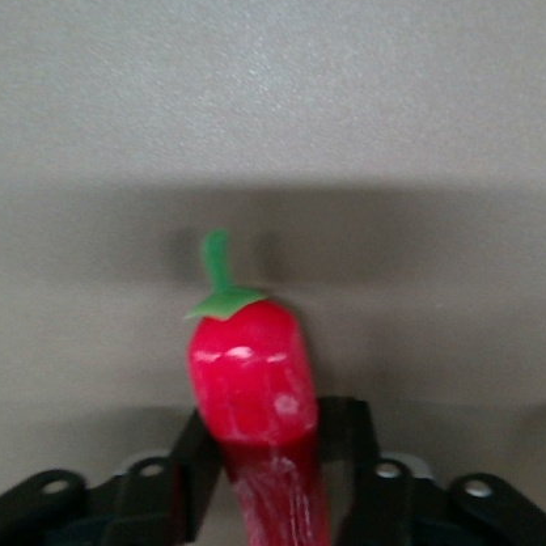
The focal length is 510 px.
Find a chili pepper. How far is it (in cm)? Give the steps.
Pixel: (248, 359)
Opposite edges: (198, 406), (310, 378)
Apparent size = sqrt((310 - 198)^2 + (406 - 378)^2) = 115 px
Physical size ≈ 2.9 cm
Depth = focal length * physical size / apparent size = 510 * 2.9 / 115 = 12.9 cm
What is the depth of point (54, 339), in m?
0.148
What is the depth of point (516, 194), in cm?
14.5
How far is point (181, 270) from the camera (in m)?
0.146
